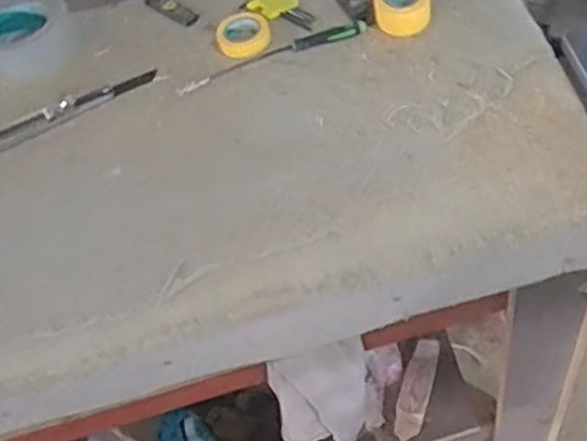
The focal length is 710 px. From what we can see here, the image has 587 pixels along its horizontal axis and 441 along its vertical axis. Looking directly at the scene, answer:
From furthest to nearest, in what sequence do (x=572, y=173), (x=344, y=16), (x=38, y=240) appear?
(x=344, y=16), (x=38, y=240), (x=572, y=173)

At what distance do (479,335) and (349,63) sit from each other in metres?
0.943

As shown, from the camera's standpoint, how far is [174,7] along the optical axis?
91.8 centimetres

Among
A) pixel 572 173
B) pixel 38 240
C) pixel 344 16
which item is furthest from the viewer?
pixel 344 16

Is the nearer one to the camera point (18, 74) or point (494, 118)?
point (494, 118)

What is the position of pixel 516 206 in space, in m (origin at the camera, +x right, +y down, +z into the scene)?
(0.218, -0.013, 0.675)

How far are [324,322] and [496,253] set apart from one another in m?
0.181

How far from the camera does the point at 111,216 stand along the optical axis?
0.767m

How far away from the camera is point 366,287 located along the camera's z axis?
26.65 inches

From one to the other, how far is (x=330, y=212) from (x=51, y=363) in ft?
0.954

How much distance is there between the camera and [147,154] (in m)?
0.813

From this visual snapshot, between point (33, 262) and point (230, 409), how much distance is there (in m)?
0.610

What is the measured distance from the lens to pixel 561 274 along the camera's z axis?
2.355ft

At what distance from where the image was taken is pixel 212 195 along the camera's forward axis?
752mm

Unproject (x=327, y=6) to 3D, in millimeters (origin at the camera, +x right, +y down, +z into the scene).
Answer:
(43, -265, 875)

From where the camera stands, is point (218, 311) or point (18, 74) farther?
point (18, 74)

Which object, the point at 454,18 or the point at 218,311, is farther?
the point at 454,18

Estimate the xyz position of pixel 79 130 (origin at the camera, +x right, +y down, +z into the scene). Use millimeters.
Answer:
(-237, -102, 842)

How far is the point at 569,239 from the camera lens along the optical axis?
671mm

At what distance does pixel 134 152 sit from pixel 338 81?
239mm

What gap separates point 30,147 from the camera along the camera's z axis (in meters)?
0.839

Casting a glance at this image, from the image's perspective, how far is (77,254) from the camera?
2.428 ft

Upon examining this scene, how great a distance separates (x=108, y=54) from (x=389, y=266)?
1.482ft
